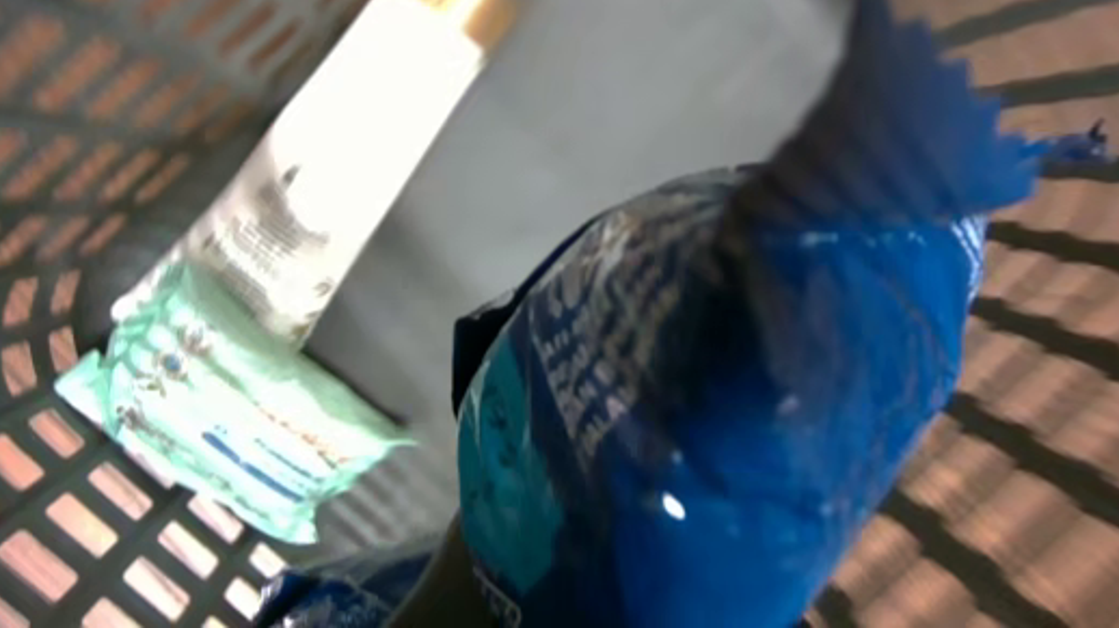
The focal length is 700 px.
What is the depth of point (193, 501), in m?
0.299
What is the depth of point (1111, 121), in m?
0.236
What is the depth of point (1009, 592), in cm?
17.4
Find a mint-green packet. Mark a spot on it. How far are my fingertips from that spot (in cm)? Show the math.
Where the fingertips would meet: pixel (580, 490), depth ≈ 9.5 cm
Mint-green packet: pixel (199, 391), depth ≈ 27.9 cm
Forward = object depth - fingertip depth = 27.9 - 9.5 = 18.4 cm
Right of the fingertips ≈ -15.4 cm
Down from the fingertips ≈ 2.6 cm
Distance = sqrt(forward^2 + right^2 + down^2) = sqrt(18.4^2 + (-15.4)^2 + 2.6^2) = 24.1 cm
